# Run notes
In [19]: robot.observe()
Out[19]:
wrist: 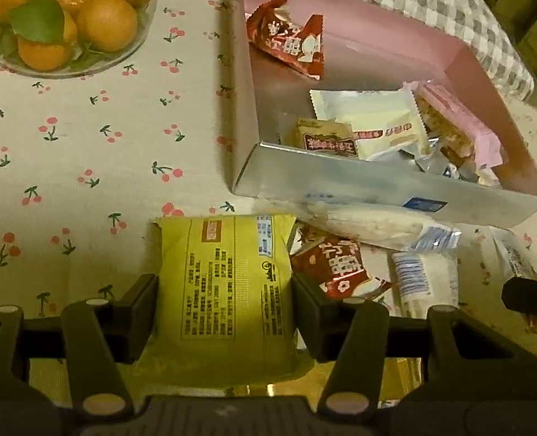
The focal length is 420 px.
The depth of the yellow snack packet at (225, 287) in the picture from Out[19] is fifteen centimetres.
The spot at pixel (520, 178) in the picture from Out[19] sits thirty centimetres from the camera.
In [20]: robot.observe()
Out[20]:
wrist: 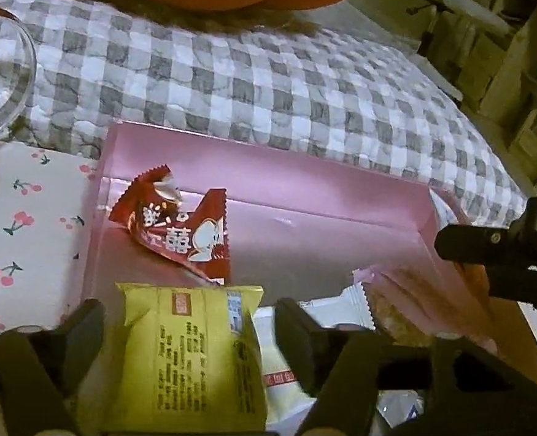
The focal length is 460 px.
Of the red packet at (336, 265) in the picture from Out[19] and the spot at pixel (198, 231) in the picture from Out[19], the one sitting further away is the red packet at (336, 265) in the picture from Out[19].
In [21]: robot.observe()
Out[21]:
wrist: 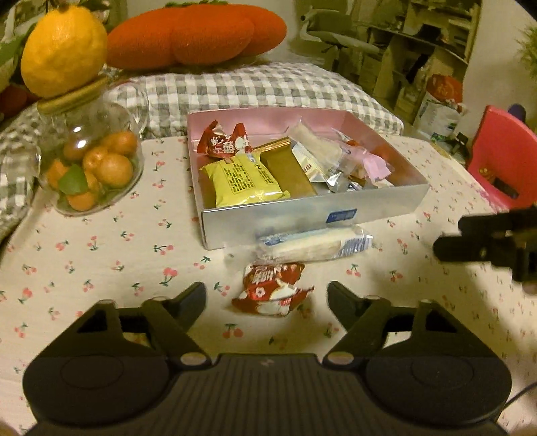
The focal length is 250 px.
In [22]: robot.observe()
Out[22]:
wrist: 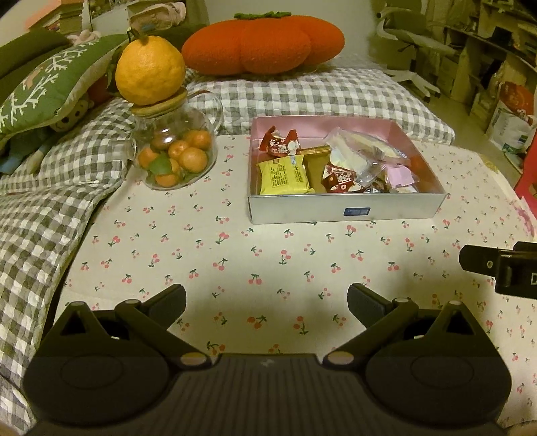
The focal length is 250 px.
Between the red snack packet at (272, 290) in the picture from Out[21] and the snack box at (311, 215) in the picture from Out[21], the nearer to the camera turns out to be the red snack packet.
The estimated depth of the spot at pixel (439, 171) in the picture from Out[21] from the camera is thirty-eight centimetres.
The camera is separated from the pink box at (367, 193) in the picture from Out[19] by twenty-four centimetres.
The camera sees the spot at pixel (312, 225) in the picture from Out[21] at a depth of twenty-two centimetres.
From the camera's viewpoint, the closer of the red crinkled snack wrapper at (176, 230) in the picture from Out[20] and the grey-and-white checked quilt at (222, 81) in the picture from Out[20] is the red crinkled snack wrapper.
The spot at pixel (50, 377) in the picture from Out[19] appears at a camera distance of fifteen centimetres.
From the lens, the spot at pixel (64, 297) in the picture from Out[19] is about seventeen centimetres away.
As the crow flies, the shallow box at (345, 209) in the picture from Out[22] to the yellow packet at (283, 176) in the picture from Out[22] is eight centimetres.
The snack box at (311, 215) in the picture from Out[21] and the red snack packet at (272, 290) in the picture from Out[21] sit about nine centimetres from each other.
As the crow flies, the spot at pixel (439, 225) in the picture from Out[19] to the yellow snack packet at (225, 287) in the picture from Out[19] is fourteen centimetres.
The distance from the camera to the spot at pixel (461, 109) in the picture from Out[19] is thirty centimetres.
